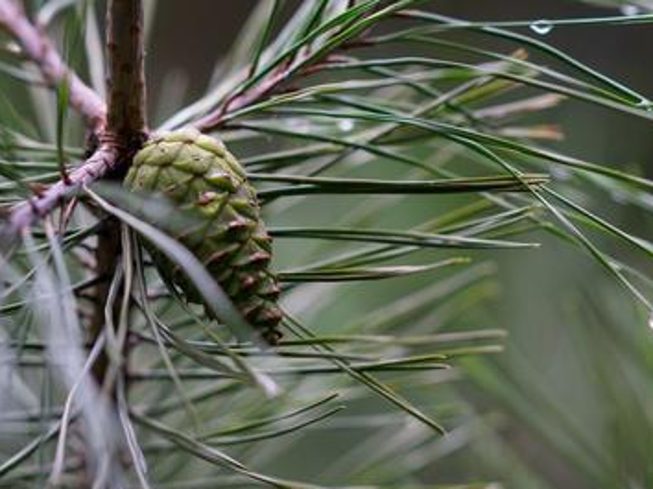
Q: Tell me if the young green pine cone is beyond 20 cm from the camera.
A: Yes
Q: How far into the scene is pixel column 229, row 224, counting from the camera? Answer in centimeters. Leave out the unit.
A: 38.4
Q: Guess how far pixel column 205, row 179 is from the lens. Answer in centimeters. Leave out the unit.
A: 38.5
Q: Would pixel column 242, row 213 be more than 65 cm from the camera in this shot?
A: No
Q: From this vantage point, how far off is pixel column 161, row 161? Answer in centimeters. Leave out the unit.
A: 38.8
